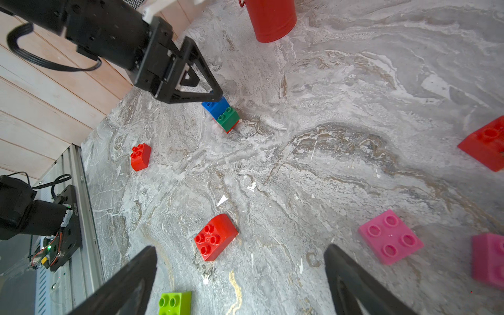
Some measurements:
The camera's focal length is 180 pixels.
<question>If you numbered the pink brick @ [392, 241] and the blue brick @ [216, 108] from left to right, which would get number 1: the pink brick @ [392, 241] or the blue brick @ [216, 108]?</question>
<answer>the blue brick</answer>
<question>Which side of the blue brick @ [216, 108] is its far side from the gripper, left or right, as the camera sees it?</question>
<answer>left</answer>
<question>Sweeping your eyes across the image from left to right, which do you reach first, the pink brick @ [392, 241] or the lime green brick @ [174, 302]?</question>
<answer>the lime green brick</answer>
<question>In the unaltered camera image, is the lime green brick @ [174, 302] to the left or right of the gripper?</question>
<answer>left</answer>
